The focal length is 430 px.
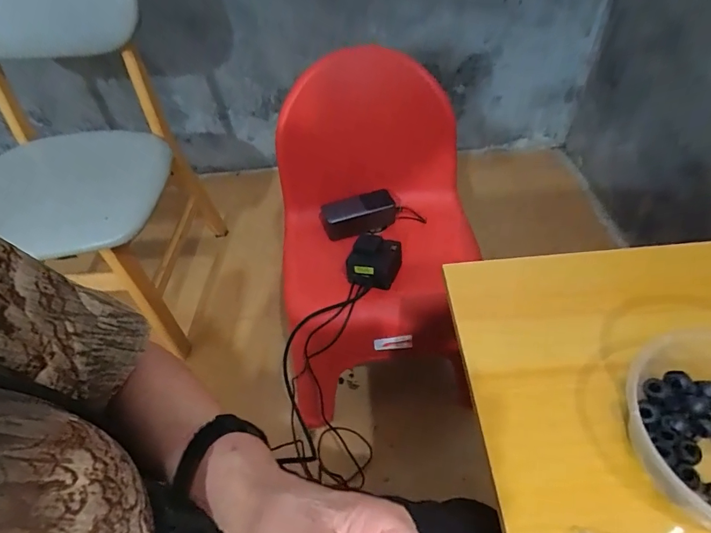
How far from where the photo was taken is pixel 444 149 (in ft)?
2.419

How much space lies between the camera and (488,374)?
1.226ft

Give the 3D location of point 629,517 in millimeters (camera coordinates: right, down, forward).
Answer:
(189, 173, 296)

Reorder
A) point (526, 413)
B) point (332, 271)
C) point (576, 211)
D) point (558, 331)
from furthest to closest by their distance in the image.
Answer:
point (576, 211)
point (332, 271)
point (558, 331)
point (526, 413)

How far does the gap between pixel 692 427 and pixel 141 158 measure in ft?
3.309

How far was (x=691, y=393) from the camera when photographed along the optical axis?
0.328 metres

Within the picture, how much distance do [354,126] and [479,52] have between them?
0.663 meters

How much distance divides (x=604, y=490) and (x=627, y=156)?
3.574 feet

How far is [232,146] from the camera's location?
56.20 inches

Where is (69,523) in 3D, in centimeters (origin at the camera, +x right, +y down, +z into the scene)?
(-11.4, 10.2, 17.1)

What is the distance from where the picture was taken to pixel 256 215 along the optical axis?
1297mm

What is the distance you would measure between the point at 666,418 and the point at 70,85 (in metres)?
1.444

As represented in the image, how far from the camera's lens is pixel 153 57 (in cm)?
119.3

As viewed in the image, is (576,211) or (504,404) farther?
(576,211)

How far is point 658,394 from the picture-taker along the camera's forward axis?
1.069 ft

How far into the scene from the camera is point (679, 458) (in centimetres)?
30.5

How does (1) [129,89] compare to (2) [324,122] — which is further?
(1) [129,89]

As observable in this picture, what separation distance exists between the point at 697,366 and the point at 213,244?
44.13 inches

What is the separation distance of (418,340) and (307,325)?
0.585ft

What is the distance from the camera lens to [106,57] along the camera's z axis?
110.9cm

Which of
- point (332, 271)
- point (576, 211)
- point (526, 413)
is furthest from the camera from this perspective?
point (576, 211)

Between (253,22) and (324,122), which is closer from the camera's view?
(324,122)

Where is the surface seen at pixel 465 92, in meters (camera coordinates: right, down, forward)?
(0.337, -0.535, 1.320)
